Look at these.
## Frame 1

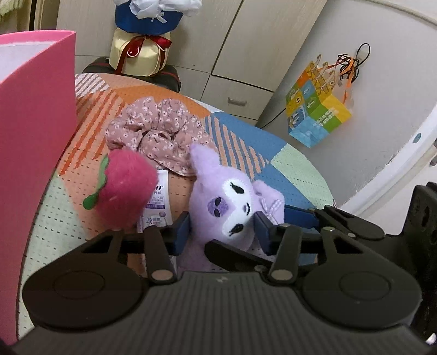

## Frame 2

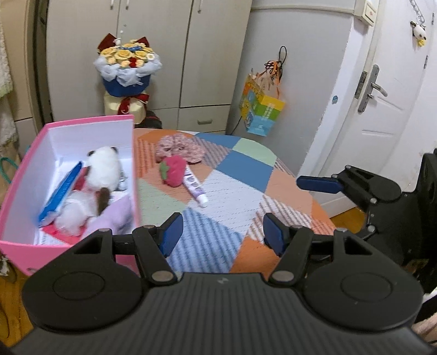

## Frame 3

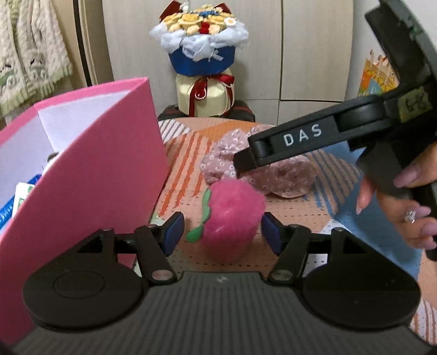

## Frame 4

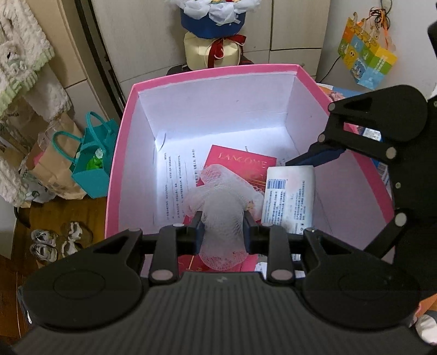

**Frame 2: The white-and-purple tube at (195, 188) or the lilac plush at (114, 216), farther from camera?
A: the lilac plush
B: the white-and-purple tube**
B

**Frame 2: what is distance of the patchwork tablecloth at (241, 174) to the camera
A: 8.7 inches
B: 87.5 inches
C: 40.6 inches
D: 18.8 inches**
D

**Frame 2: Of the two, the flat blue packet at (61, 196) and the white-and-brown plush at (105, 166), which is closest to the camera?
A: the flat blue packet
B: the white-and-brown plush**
A

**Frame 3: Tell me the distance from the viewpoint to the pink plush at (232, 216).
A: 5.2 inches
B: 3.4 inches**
A

